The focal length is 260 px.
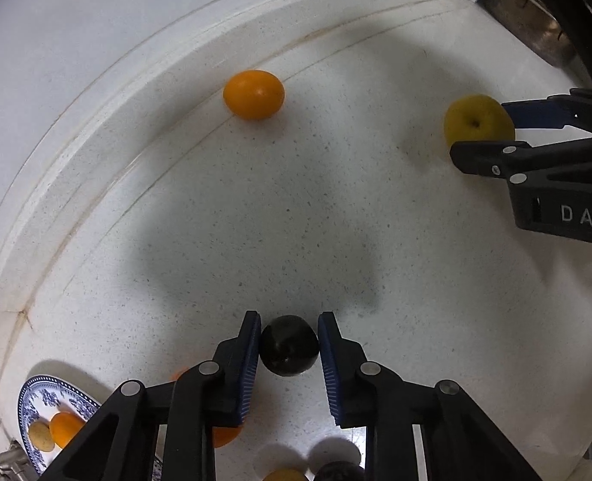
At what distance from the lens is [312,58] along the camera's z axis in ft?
0.547

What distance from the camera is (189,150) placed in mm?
150

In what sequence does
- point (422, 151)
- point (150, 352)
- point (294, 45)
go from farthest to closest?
point (294, 45), point (422, 151), point (150, 352)

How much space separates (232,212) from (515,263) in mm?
179

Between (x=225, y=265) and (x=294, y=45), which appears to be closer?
(x=225, y=265)

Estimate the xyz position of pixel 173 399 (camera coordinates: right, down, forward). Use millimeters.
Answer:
(-34, 44, 58)

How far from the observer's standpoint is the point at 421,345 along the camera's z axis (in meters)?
0.119

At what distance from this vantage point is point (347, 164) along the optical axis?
144 millimetres

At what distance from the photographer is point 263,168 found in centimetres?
14.5

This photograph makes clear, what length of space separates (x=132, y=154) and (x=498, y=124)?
223 mm

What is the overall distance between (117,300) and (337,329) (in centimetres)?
12.8

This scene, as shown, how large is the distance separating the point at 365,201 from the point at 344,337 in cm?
7.2

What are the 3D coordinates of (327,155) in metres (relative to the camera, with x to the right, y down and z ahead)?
(0.018, -0.049, 0.146)

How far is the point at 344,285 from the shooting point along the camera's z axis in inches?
5.05

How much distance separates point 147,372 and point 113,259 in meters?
0.072

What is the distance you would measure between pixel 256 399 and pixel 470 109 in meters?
0.192

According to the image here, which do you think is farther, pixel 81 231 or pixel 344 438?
pixel 81 231

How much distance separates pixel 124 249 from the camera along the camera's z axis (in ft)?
0.448

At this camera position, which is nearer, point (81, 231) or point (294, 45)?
point (81, 231)

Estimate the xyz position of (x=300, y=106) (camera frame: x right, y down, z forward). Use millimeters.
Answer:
(4, -87, 155)

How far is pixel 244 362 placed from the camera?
81mm

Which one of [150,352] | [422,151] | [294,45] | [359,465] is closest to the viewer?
[359,465]

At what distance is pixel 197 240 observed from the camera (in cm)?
13.6
